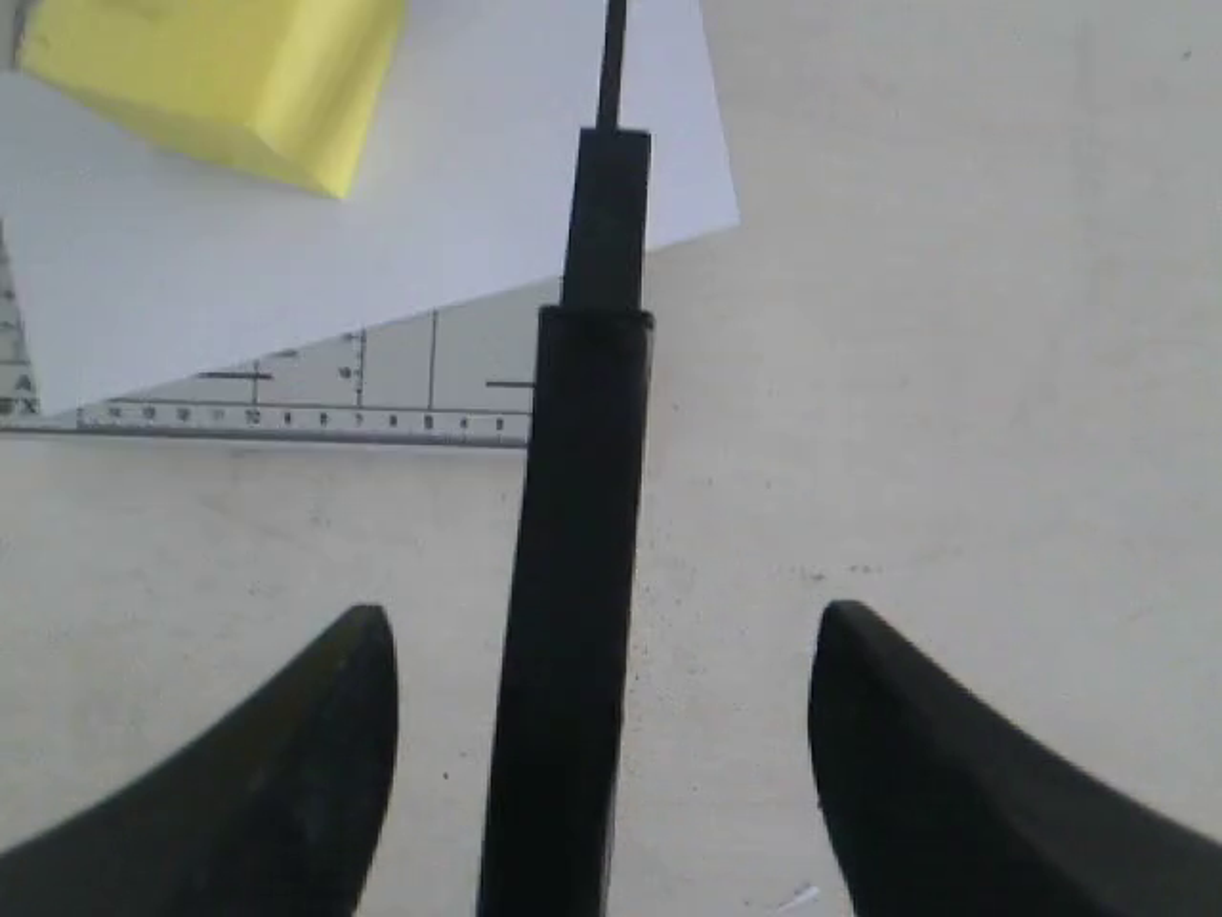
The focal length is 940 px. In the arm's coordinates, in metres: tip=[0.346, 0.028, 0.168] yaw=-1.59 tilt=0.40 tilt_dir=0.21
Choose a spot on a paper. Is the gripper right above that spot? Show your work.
Paper: pixel (382, 211)
Spot straight below the gripper: (648, 540)
Offset right in the image ≈ -0.077 m
Offset up in the image ≈ 0.097 m
Image right, in the arm's axes = (cos(yaw), sin(yaw)) = (cos(-1.59), sin(-1.59)) = (-0.019, -1.000)
Image up, in the arm's axes = (-sin(yaw), cos(yaw)) = (1.000, -0.019)
Move = offset right · image right + offset up · image up = -0.077 · (-0.019, -1.000) + 0.097 · (1.000, -0.019) = (0.098, 0.075) m
Target = tip + move = (0.346, 0.028) + (0.098, 0.075) = (0.444, 0.103) m
Length of the move = √(0.098² + 0.075²) = 0.123 m
Lined up (within 0.02 m)? 0.123 ≥ 0.02, so no
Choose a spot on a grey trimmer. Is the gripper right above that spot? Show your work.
Grey trimmer: pixel (287, 390)
Spot straight below the gripper: (648, 540)
Offset right in the image ≈ -0.103 m
Offset up in the image ≈ 0.044 m
Image right, in the arm's axes = (cos(yaw), sin(yaw)) = (cos(-1.59), sin(-1.59)) = (-0.019, -1.000)
Image up, in the arm's axes = (-sin(yaw), cos(yaw)) = (1.000, -0.019)
Move = offset right · image right + offset up · image up = -0.103 · (-0.019, -1.000) + 0.044 · (1.000, -0.019) = (0.046, 0.102) m
Target = tip + move = (0.346, 0.028) + (0.046, 0.102) = (0.392, 0.130) m
Length of the move = √(0.046² + 0.102²) = 0.112 m
Lined up (within 0.02 m)? 0.112 ≥ 0.02, so no
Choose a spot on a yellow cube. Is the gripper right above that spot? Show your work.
Yellow cube: pixel (210, 67)
Spot straight below the gripper: (648, 540)
Offset right in the image ≈ -0.097 m
Offset up in the image ≈ 0.113 m
Image right, in the arm's axes = (cos(yaw), sin(yaw)) = (cos(-1.59), sin(-1.59)) = (-0.019, -1.000)
Image up, in the arm's axes = (-sin(yaw), cos(yaw)) = (1.000, -0.019)
Move = offset right · image right + offset up · image up = -0.097 · (-0.019, -1.000) + 0.113 · (1.000, -0.019) = (0.115, 0.095) m
Target = tip + move = (0.346, 0.028) + (0.115, 0.095) = (0.461, 0.123) m
Length of the move = √(0.115² + 0.095²) = 0.149 m
Lined up (within 0.02 m)? 0.149 ≥ 0.02, so no
